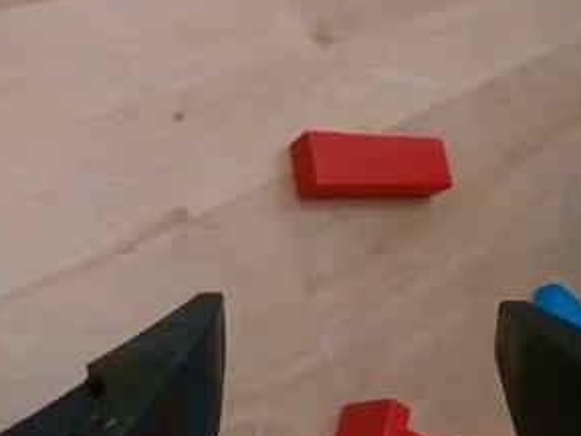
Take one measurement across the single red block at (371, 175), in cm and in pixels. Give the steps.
Physical size ~ 2.8 cm
Opposite edges: (371, 134), (371, 198)
Size in pixels = 198 - 134 = 64 px
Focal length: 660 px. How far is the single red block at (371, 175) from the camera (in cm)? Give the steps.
Distance = focal length * physical size / size in pixels = 660 * 2.8 / 64 = 28.9 cm
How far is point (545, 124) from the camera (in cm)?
38.6
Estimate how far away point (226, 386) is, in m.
0.231
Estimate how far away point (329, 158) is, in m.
0.269
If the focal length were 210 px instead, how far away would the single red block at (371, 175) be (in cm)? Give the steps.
Distance = focal length * physical size / size in pixels = 210 * 2.8 / 64 = 9.2 cm
